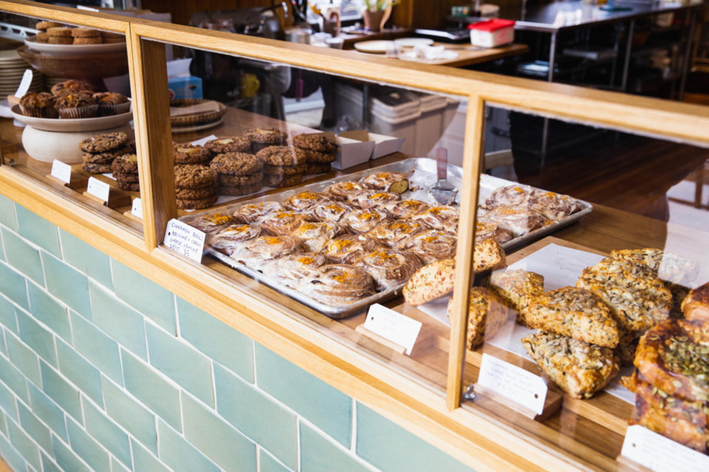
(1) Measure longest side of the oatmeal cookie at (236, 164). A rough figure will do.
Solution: 9 cm
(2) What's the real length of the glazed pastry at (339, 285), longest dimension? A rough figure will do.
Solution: 10 cm
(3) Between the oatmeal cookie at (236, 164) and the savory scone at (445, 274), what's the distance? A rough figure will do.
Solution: 59 cm
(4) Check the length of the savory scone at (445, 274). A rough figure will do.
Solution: 14 cm
